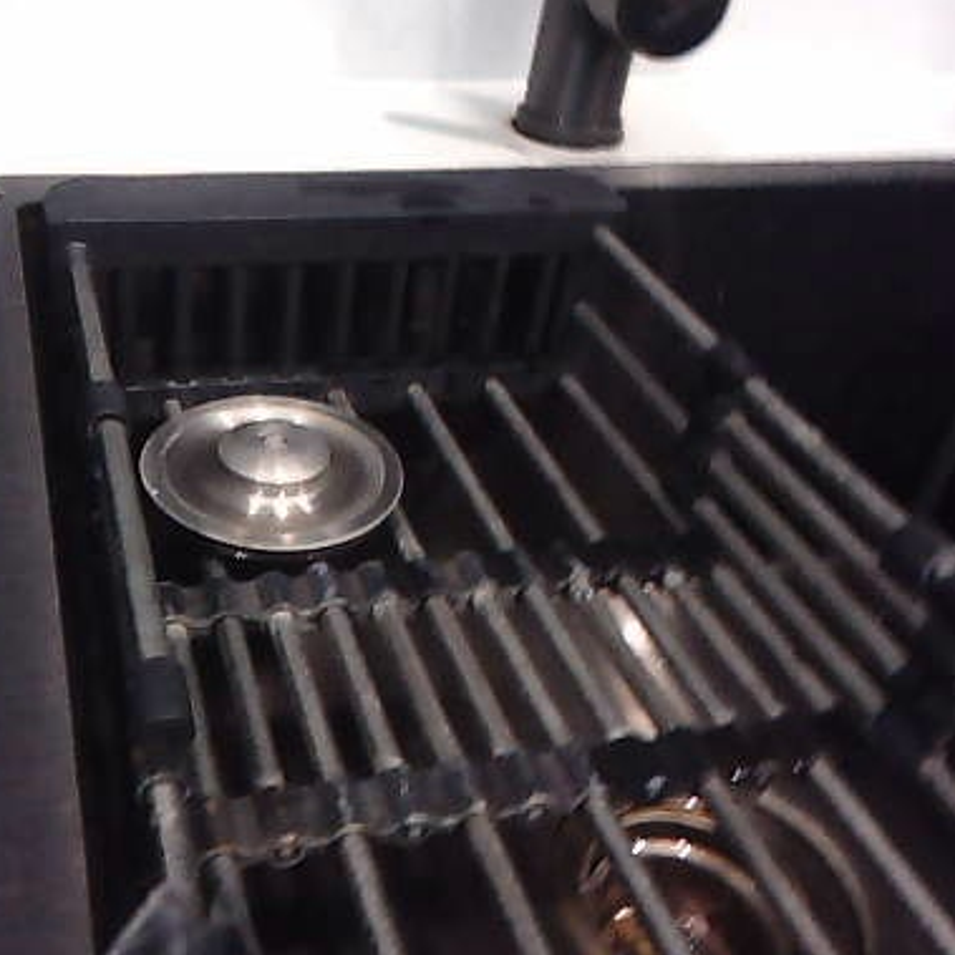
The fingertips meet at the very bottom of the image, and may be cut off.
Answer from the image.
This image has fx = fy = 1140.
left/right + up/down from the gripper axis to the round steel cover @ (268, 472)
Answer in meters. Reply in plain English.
In gripper coordinates, pointing the fingers straight at the round steel cover @ (268, 472) calls for a shift of 0.01m left and 0.10m down.
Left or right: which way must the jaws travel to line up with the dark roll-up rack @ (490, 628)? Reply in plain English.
To line up with the dark roll-up rack @ (490, 628), the gripper must shift right.
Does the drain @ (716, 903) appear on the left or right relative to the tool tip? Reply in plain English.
Compared with the jaws, the drain @ (716, 903) is off to the right.
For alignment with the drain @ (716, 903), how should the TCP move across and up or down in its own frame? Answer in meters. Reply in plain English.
The alignment correction needed for the drain @ (716, 903) in the tool frame is 0.17m right and 0.29m down.
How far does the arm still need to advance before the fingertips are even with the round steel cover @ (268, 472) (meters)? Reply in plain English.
Projected onto the approach axis, the distance from the fingertips to the round steel cover @ (268, 472) comes to 0.25m.
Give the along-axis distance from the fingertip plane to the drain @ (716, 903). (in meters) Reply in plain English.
The remaining forward travel before the fingers are even with the drain @ (716, 903) is 0.25m.
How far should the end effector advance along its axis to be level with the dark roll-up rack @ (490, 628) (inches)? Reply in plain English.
In the pointing direction, the distance still to close between the jaws and the dark roll-up rack @ (490, 628) is 8in.
